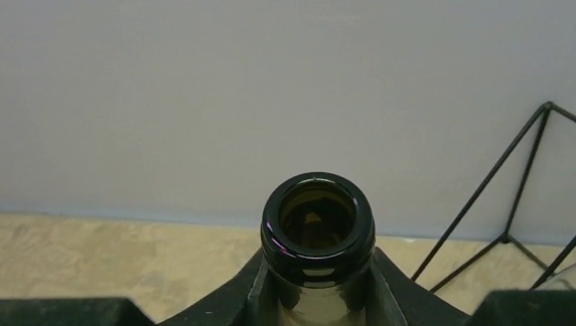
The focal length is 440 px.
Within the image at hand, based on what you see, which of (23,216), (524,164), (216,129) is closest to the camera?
(524,164)

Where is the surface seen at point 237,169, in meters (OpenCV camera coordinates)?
(-0.057, 0.007, 0.512)

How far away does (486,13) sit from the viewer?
0.307m

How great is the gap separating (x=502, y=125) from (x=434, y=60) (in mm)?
95

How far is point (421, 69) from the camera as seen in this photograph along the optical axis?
35.7 cm

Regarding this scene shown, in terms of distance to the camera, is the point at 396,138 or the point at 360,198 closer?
the point at 360,198

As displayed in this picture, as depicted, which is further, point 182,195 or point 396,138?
point 182,195

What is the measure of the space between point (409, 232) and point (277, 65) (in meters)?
0.262

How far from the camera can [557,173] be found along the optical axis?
1.326 feet

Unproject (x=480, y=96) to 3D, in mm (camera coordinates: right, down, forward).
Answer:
(167, -58, 362)

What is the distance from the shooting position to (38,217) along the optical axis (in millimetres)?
667

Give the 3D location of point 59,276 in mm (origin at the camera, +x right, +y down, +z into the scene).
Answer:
(-289, 144, 590)

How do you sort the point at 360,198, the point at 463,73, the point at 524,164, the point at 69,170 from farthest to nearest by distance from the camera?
the point at 69,170 → the point at 524,164 → the point at 463,73 → the point at 360,198

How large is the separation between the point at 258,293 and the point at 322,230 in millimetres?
32

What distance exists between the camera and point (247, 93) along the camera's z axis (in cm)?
42.2

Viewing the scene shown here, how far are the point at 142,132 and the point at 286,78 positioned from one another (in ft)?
0.636

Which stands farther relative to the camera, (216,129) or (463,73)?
(216,129)

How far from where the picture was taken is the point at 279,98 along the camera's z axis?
41.7 centimetres

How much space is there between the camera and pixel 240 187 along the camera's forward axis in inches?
21.03

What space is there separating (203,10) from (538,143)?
12.57 inches

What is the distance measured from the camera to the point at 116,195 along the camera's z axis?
60.6 cm

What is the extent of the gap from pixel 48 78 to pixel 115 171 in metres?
0.142

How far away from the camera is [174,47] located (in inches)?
15.80
